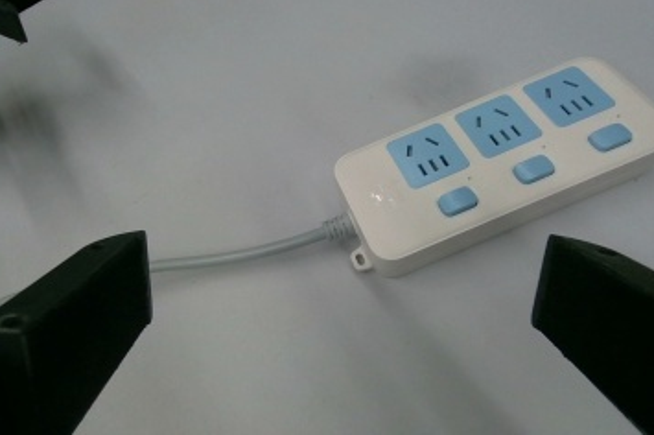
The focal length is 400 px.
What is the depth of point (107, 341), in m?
0.076
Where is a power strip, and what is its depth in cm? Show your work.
Pixel: (507, 159)
Edge pixels: (354, 223), (646, 100)
Size in pixels = √((646 - 354)² + (223 - 100)²) = 317 px
True size ≈ 16.5 cm
Depth = focal length × true size / size in pixels = 400 × 16.5 / 317 = 20.8 cm
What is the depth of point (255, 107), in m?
0.303
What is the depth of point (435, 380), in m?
0.192
